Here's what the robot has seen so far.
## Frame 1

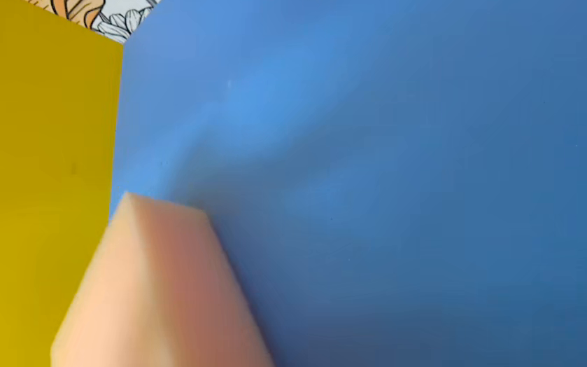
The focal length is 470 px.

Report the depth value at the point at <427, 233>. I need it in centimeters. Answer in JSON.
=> {"result_cm": 10.1}
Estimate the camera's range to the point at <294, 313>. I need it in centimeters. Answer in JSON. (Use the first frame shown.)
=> {"result_cm": 12.1}
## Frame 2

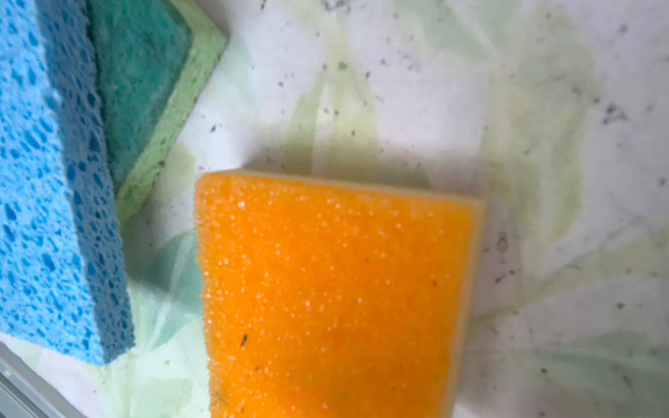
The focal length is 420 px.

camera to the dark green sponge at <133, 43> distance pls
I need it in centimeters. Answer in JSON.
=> {"result_cm": 10.8}
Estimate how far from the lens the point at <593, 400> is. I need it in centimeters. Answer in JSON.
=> {"result_cm": 9.7}
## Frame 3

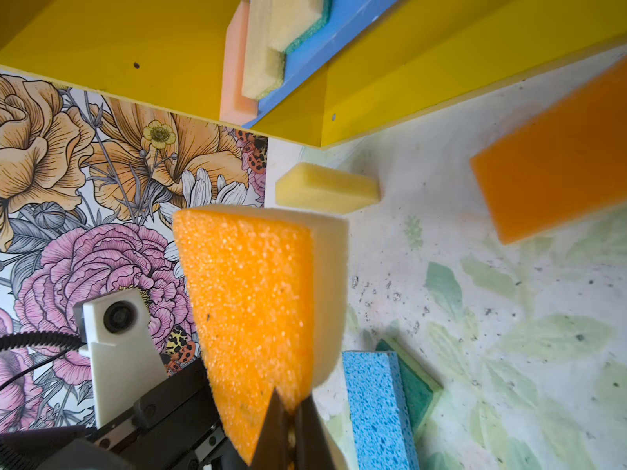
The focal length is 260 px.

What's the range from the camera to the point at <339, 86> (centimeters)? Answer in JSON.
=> {"result_cm": 40.0}
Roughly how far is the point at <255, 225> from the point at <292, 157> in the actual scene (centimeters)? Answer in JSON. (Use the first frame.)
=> {"result_cm": 2.2}
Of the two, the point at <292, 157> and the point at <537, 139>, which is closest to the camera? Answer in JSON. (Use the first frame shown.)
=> {"result": "point at <537, 139>"}
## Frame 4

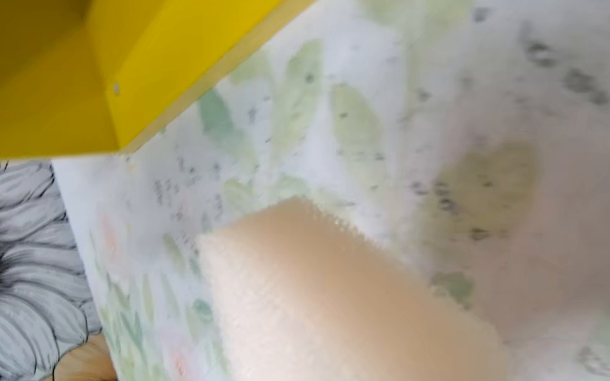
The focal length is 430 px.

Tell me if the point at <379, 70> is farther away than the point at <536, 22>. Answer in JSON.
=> {"result": true}
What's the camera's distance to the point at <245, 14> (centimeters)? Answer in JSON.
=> {"result_cm": 21.5}
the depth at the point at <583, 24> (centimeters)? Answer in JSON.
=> {"result_cm": 10.5}
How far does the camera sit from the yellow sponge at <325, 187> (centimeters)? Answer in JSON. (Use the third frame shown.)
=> {"result_cm": 28.9}
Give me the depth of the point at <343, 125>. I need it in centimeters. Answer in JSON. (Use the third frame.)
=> {"result_cm": 39.0}
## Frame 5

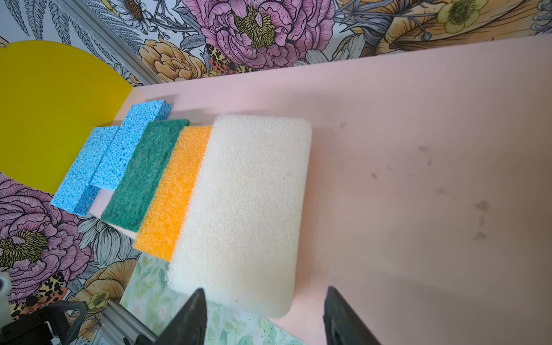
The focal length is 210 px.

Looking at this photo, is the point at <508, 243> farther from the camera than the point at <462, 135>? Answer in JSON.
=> {"result": false}
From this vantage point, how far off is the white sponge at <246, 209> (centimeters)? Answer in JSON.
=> {"result_cm": 12.8}
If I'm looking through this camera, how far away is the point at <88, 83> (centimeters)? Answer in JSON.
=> {"result_cm": 30.4}
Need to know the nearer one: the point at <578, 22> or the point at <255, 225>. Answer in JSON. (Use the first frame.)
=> {"result": "point at <578, 22>"}
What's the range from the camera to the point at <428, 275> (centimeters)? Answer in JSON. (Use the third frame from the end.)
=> {"result_cm": 27.1}
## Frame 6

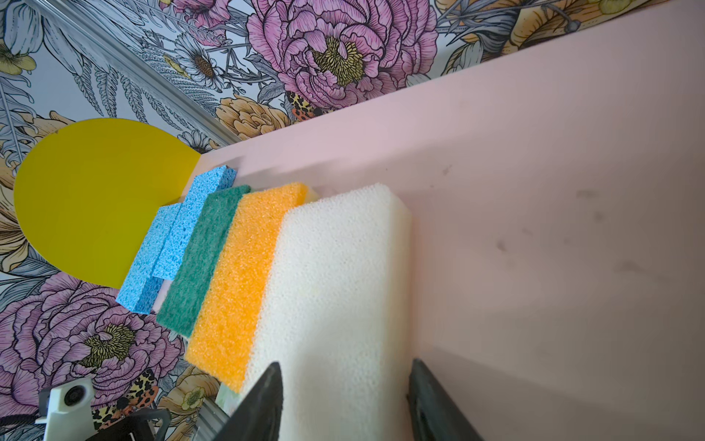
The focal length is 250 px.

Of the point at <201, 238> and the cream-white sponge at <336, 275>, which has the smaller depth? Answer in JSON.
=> {"result": "cream-white sponge at <336, 275>"}
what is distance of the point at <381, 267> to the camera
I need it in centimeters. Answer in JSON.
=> {"result_cm": 9.9}
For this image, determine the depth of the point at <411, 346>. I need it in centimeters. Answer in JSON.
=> {"result_cm": 10.4}
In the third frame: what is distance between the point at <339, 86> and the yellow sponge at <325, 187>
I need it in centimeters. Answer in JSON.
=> {"result_cm": 19.2}
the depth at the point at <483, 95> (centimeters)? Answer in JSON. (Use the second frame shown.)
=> {"result_cm": 9.6}
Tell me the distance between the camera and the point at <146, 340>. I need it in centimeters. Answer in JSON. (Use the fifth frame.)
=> {"result_cm": 58.3}
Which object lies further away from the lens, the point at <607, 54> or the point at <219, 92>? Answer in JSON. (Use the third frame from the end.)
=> {"result": "point at <219, 92>"}
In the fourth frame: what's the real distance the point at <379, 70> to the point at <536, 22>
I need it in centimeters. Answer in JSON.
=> {"result_cm": 6.1}
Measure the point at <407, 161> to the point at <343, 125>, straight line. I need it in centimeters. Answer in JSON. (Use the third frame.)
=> {"result_cm": 12.7}
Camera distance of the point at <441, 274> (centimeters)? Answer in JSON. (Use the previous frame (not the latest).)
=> {"result_cm": 10.6}
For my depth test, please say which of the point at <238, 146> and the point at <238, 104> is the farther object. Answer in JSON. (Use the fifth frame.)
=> {"result": "point at <238, 104>"}
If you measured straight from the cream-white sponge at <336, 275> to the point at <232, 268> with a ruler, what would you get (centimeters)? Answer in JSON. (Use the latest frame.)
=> {"result_cm": 9.5}
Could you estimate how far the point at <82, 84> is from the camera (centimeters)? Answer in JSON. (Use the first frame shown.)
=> {"result_cm": 22.1}
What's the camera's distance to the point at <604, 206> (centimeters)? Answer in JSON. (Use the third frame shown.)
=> {"result_cm": 16.3}
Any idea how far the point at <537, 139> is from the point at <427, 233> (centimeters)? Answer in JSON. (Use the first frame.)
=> {"result_cm": 2.4}
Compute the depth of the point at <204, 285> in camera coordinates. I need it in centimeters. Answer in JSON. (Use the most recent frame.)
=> {"result_cm": 18.6}
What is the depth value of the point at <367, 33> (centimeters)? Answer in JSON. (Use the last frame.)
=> {"result_cm": 41.0}
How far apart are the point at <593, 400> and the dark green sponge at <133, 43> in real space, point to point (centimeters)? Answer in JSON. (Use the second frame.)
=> {"result_cm": 13.8}
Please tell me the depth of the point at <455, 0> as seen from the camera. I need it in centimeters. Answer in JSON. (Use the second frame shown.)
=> {"result_cm": 9.5}
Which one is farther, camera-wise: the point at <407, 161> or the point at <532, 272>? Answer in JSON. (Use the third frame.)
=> {"result": "point at <407, 161>"}
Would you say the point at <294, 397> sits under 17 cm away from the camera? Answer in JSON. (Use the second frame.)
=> {"result": true}
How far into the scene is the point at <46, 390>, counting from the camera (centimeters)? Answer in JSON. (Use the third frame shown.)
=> {"result_cm": 48.6}
